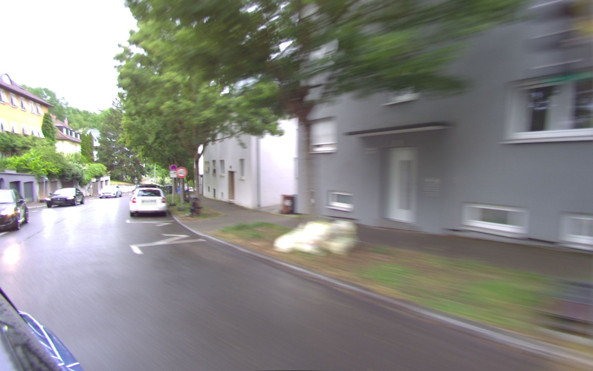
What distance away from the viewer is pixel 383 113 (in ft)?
29.2

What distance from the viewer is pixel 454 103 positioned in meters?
7.22

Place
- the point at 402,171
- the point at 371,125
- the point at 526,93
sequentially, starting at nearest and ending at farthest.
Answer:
1. the point at 526,93
2. the point at 402,171
3. the point at 371,125

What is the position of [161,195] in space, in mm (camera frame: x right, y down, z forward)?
(-6632, 523, 15641)

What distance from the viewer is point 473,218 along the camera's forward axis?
708cm

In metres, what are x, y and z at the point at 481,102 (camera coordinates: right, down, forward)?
(4.16, -1.74, 6.76)

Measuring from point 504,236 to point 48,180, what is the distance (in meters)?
40.6

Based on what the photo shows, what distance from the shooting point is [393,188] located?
894 centimetres

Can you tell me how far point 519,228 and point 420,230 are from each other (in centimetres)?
212

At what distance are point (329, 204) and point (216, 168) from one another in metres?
20.2

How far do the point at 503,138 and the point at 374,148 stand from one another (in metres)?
3.36

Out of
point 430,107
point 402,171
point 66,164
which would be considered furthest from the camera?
point 66,164

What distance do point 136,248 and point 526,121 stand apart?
63.5 ft

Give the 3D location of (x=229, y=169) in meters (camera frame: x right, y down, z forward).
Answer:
(-4.63, -1.06, 22.90)

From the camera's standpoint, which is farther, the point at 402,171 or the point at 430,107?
the point at 402,171

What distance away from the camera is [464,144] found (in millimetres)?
7106

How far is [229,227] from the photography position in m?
9.94

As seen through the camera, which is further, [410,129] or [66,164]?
[66,164]

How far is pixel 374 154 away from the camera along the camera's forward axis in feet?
30.1

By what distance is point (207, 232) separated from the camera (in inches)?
392

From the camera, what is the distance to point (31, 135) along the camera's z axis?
4041 centimetres

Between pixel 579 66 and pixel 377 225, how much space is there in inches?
265
